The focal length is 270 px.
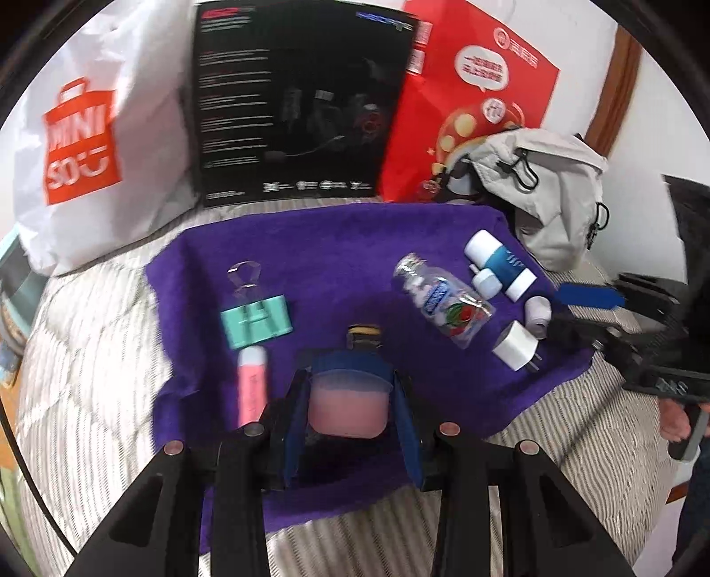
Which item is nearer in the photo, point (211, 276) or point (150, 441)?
point (150, 441)

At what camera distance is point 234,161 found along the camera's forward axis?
23.3 centimetres

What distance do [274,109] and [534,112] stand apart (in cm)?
33.3

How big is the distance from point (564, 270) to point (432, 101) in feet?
0.943

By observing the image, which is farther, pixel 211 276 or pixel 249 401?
pixel 211 276

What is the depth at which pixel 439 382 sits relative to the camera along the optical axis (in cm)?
18.1

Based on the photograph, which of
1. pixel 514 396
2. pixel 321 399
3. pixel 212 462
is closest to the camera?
pixel 212 462

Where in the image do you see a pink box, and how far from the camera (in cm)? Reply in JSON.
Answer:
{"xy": [349, 410], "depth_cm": 10.4}

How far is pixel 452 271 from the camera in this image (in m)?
0.256

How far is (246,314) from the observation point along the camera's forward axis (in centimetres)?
17.0

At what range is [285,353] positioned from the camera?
0.177m

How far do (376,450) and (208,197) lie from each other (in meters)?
0.292

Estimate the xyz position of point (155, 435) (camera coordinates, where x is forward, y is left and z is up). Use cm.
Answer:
(10.1, 9.9, -6.4)

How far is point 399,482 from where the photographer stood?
0.440ft

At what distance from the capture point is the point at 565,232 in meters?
0.251

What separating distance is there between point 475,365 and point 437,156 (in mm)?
231

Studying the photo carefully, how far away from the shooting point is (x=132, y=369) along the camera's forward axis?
0.151m

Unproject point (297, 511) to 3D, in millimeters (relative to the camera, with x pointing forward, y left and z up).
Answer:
(115, 28, -109)
